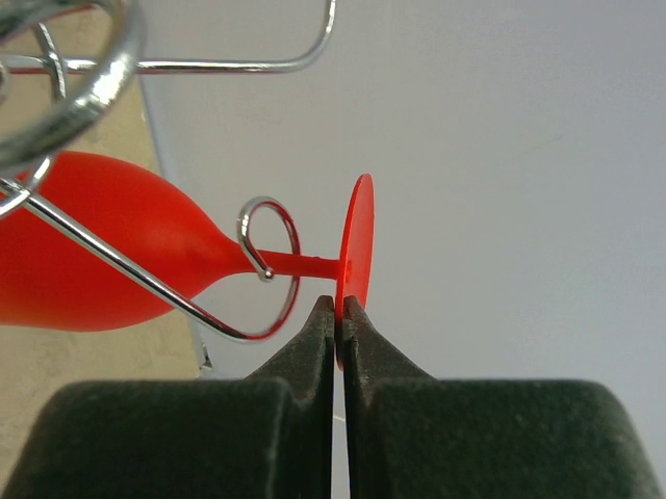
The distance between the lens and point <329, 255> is 0.500 m.
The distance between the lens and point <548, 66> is 0.324 m.
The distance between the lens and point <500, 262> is 0.415 m.
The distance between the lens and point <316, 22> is 0.379 m.
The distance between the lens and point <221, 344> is 0.671 m.
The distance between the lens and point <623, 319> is 0.386 m.
